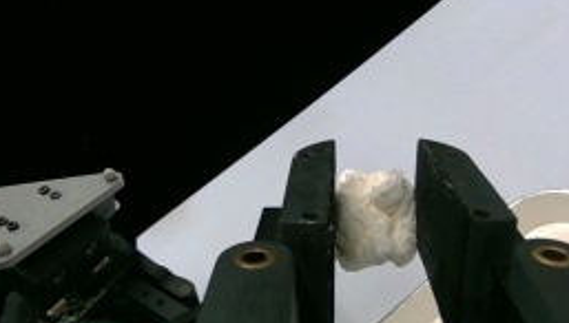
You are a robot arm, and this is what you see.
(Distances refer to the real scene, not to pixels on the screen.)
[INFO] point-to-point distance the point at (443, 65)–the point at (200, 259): 28 centimetres.
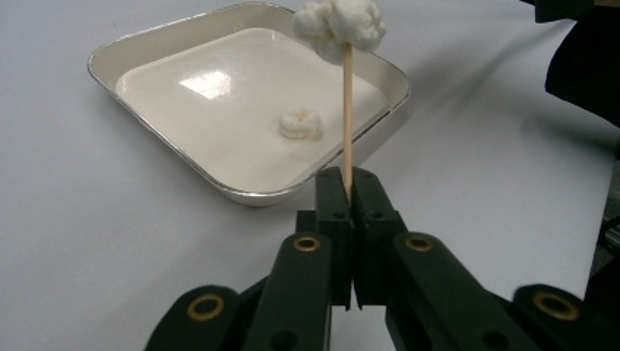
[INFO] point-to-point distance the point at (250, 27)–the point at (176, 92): 10 centimetres.
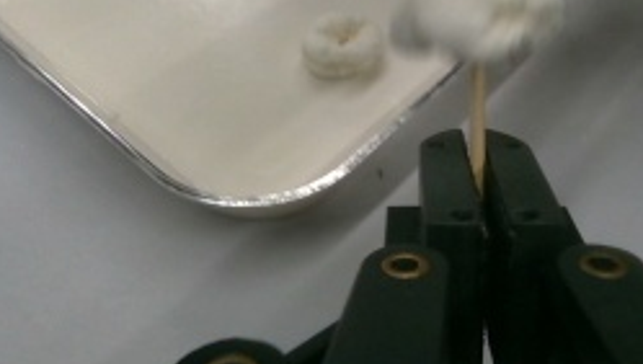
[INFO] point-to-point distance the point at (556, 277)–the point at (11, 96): 15 centimetres.
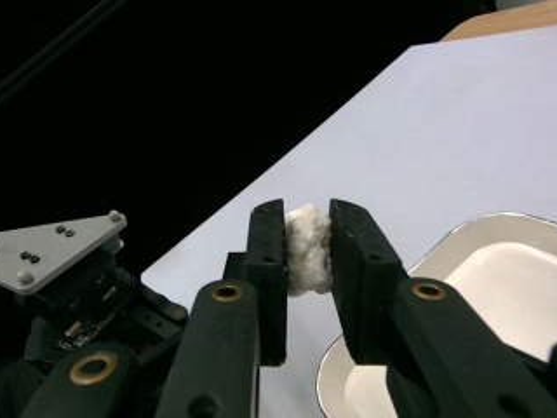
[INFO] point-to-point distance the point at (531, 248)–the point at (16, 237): 27 centimetres.
